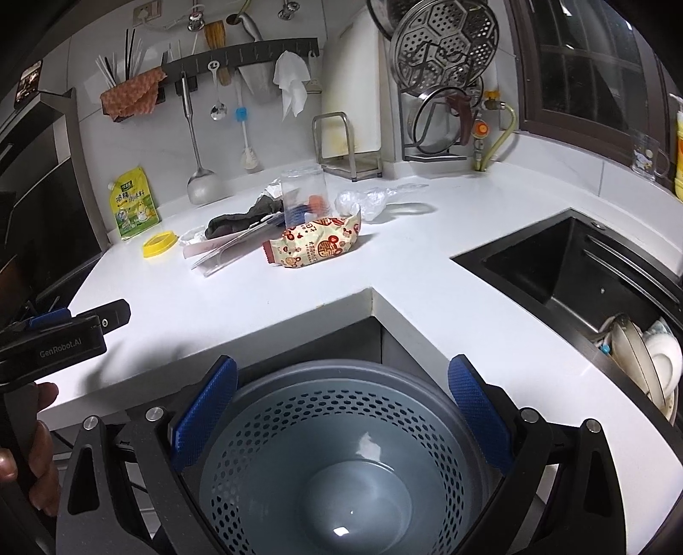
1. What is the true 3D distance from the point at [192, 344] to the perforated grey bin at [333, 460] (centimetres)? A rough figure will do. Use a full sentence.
The 3D distance between the point at [192, 344] and the perforated grey bin at [333, 460] comes to 28 centimetres.
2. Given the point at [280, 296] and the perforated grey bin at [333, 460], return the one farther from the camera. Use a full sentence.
From the camera's viewpoint, the farther of the point at [280, 296] and the perforated grey bin at [333, 460] is the perforated grey bin at [333, 460].
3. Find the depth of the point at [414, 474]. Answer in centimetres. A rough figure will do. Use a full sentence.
The distance between the lens and the point at [414, 474] is 27 centimetres.
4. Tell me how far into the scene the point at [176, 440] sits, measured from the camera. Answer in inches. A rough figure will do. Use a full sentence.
Seen from the camera, the point at [176, 440] lies at a depth of 2 inches.
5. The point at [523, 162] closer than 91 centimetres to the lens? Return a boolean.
True
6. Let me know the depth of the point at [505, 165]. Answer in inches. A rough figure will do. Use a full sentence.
Relative to the camera, the point at [505, 165] sits at a depth of 22 inches.
